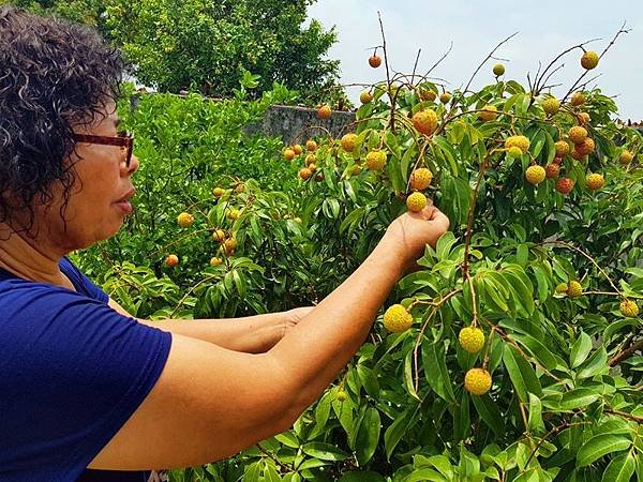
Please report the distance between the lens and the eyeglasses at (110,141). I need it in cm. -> 149.7 centimeters
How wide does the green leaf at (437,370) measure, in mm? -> 33 millimeters
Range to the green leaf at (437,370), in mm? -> 1657 millimeters
